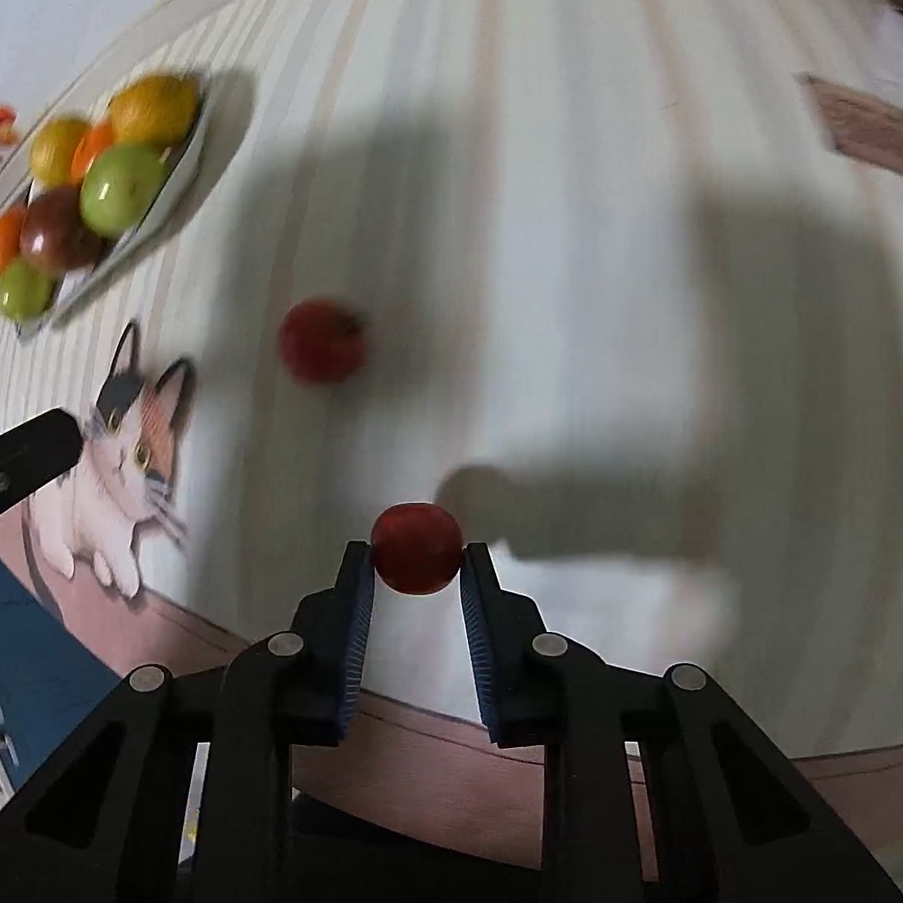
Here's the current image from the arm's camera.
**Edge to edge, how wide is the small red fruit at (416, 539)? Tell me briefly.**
Around 2.3 cm across.

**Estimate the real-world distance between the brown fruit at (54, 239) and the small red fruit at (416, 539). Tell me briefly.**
roughly 27.3 cm

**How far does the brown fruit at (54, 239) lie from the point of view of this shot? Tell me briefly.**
19.5 cm from the camera.

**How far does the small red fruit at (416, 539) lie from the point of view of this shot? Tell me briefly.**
Close to 11.2 cm.

